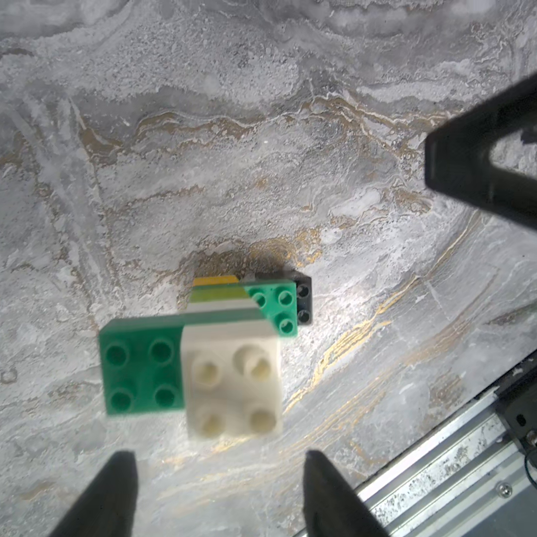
**So how far away from us is the green head brick near 271,293 in this picture? A rough figure will do.**
218 mm

**By how much, and which way, is the green head brick near 271,293 off to the side of the gripper? A rough figure will do.**
Right 34 mm

